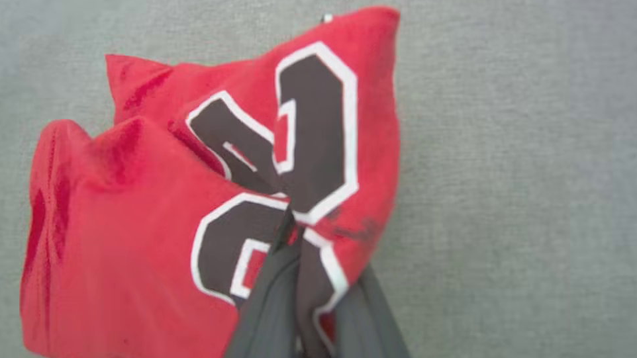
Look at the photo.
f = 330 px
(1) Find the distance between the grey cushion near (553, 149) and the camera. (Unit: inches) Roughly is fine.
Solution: 7 inches
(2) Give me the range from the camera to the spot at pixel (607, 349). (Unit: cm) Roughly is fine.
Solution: 15 centimeters
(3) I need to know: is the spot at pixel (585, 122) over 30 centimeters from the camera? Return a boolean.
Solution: False
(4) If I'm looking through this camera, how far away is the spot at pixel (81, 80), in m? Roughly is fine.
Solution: 0.24 meters
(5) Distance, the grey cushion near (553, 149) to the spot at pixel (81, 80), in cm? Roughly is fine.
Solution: 32 centimeters
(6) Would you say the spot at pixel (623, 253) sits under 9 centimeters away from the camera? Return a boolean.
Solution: False
